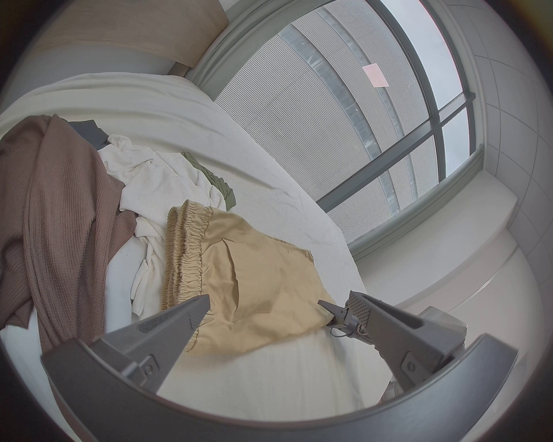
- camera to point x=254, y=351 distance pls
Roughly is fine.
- 188 mm.
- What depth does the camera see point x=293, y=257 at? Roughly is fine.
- 436 mm.
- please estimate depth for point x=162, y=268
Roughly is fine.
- 135 mm.
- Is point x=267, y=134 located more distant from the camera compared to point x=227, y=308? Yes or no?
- Yes.
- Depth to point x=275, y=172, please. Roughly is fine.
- 824 mm.
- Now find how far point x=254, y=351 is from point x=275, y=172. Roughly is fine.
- 799 mm.
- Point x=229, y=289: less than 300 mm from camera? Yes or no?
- Yes.
